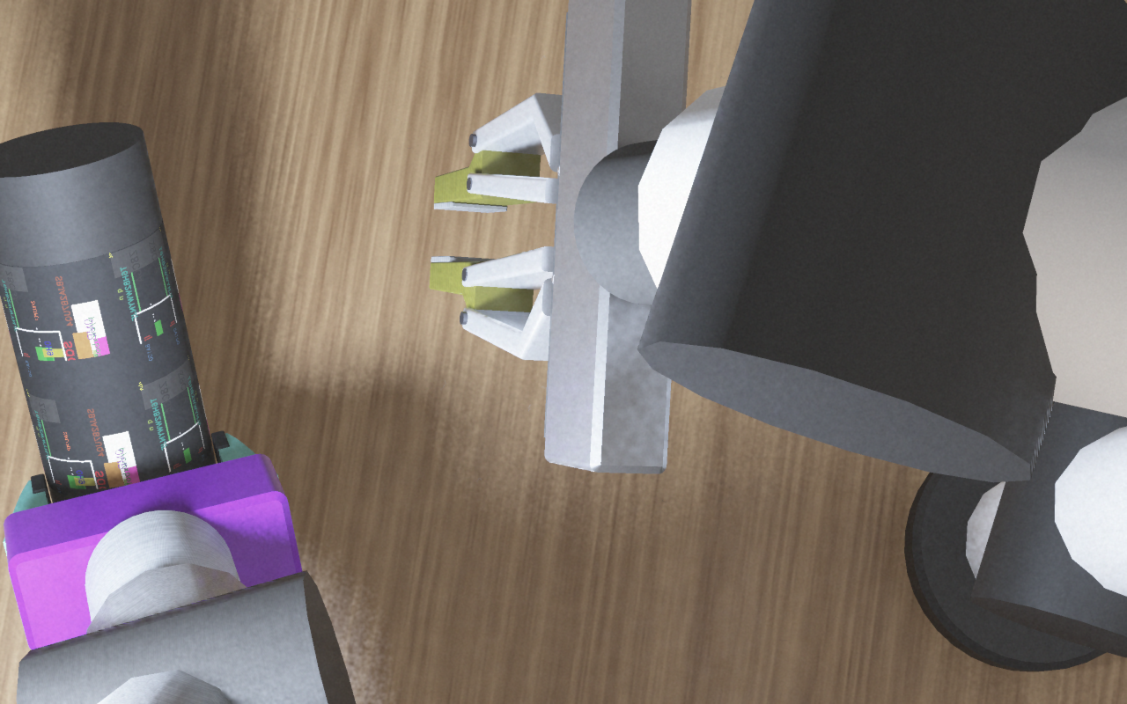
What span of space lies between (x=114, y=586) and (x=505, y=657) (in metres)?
0.329

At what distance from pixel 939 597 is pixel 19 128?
1.775 feet

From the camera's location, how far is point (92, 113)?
116.8 cm

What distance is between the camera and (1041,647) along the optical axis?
1.084 meters

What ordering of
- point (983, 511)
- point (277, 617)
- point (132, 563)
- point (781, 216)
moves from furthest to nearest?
point (983, 511) → point (132, 563) → point (277, 617) → point (781, 216)

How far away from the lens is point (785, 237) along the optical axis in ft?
1.551

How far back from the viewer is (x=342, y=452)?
44.80 inches

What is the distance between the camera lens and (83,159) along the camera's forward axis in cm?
92.4

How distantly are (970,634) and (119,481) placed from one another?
424mm

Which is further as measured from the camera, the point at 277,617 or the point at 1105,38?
the point at 277,617

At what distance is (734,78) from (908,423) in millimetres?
92

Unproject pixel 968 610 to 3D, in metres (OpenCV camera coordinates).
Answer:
(0.202, 0.129, 1.087)

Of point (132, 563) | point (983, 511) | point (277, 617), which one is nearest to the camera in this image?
point (277, 617)

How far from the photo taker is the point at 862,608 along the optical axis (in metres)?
1.123

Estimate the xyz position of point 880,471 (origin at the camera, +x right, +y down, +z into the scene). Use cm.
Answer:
(16.4, 6.2, 113.4)

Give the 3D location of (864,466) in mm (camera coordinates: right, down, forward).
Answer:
(156, 60, 1134)

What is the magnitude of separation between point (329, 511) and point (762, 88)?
67.7cm

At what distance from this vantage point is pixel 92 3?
3.866ft

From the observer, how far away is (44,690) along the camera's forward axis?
2.396 feet

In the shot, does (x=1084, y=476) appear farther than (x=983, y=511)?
No

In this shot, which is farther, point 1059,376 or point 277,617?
point 277,617

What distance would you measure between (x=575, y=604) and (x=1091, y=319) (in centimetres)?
67.4

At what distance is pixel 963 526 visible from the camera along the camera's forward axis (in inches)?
43.07
